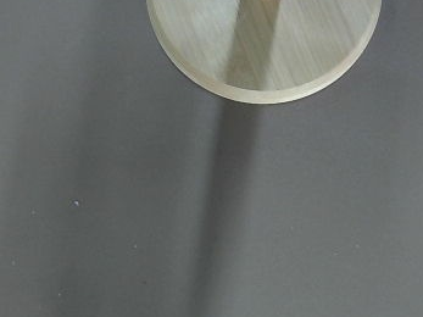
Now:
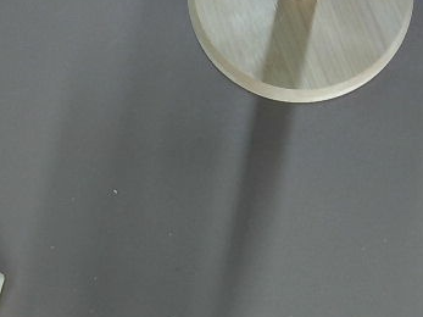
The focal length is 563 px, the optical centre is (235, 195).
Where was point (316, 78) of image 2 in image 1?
[282, 78]
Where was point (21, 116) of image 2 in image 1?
out of view
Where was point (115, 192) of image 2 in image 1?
[76, 203]
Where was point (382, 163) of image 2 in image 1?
[353, 165]
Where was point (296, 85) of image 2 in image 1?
[261, 87]
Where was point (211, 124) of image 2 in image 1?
[174, 130]
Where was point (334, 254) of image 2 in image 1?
[306, 261]
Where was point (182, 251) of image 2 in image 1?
[148, 263]
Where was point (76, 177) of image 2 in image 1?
[35, 189]
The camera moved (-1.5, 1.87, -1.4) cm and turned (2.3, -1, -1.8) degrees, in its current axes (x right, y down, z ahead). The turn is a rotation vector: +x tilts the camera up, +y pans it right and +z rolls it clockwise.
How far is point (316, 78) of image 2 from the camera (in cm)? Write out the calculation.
In image 1: (282, 78)
Lens distortion: small
With the camera's turn undone = (282, 78) rotated by (-2.3, 1, 1.8) degrees = (295, 103)
Shift in y = 103 - 78 = 25 px
Pixels from centre = 103 - 195 = -92 px
Depth = (focal length * move down - pixels from centre * move ahead) / shift = (563 * 1.87 - (-92) * (-1.4)) / 25 = (1052.81 - 128.8) / 25 = 924.01 / 25 = 37.0 cm
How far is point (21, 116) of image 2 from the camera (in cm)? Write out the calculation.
In image 1: out of view, so can't triangulate
Estimated depth: about 37.5 cm
